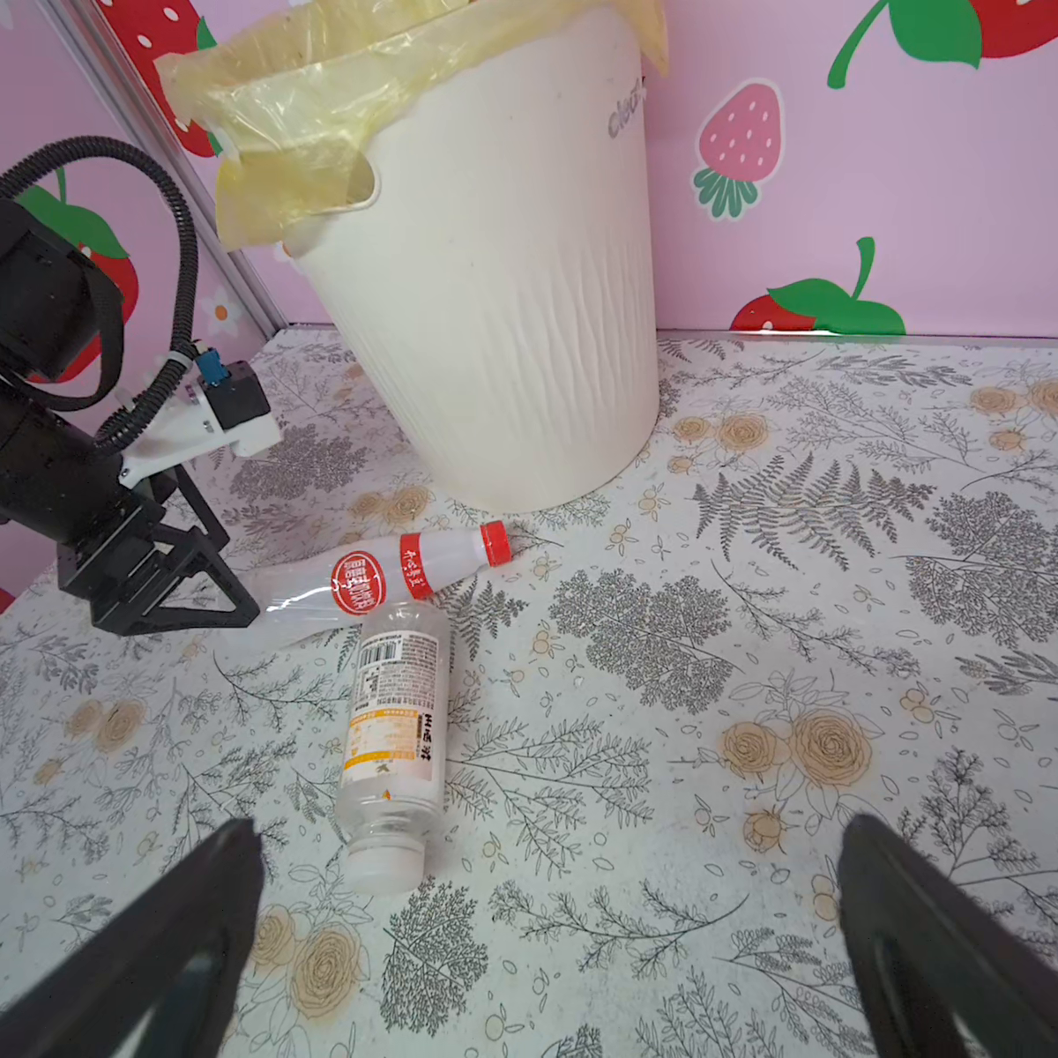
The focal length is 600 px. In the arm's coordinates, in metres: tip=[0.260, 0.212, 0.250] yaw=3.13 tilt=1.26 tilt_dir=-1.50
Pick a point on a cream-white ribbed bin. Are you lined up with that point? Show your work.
Cream-white ribbed bin: at (481, 280)
Where the gripper would land if lowered vertically: (677, 1034)
Gap right in the image: about -0.043 m
Gap up in the image: about 0.287 m
Image right, in the arm's axes = (cos(yaw), sin(yaw)) = (cos(3.13), sin(3.13)) = (-1.000, 0.012)
Image up, in the arm's axes = (-sin(yaw), cos(yaw)) = (-0.012, -1.000)
Move = gap right * image right + gap up * image up = -0.043 * (-1.000, 0.012) + 0.287 * (-0.012, -1.000) = (0.040, -0.288) m
New position = tip + move = (0.260, 0.212) + (0.040, -0.288) = (0.300, -0.076) m
Distance to move = sqrt(0.040^2 + (-0.288)^2) = 0.291 m
Lined up (within 0.02 m)? 0.291 >= 0.02, so no
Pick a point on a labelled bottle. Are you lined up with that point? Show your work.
Labelled bottle: at (398, 699)
Where the gripper would land if lowered vertically: (677, 1034)
Gap right in the image: about -0.130 m
Gap up in the image: about 0.139 m
Image right, in the arm's axes = (cos(yaw), sin(yaw)) = (cos(3.13), sin(3.13)) = (-1.000, 0.012)
Image up, in the arm's axes = (-sin(yaw), cos(yaw)) = (-0.012, -1.000)
Move = gap right * image right + gap up * image up = -0.130 * (-1.000, 0.012) + 0.139 * (-0.012, -1.000) = (0.128, -0.141) m
New position = tip + move = (0.260, 0.212) + (0.128, -0.141) = (0.388, 0.071) m
Distance to move = sqrt(0.128^2 + (-0.141)^2) = 0.190 m
Lined up (within 0.02 m)? 0.190 >= 0.02, so no
